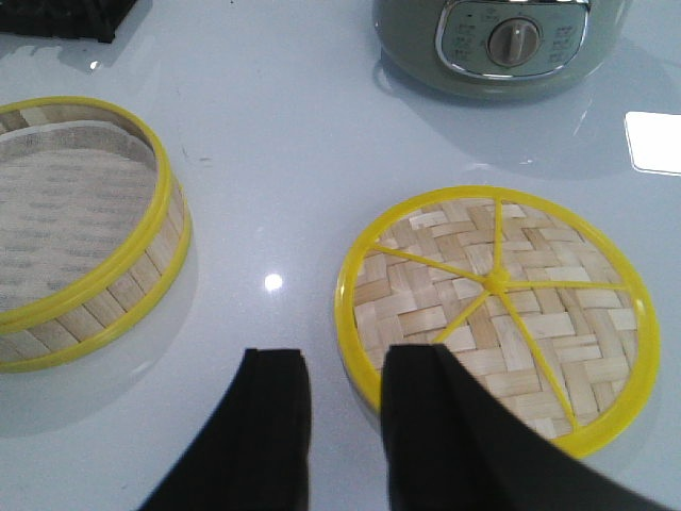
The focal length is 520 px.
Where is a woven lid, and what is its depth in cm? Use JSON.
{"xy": [495, 274], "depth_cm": 35.8}
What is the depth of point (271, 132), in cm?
50.7
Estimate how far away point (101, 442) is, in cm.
34.3
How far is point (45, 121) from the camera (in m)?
0.452
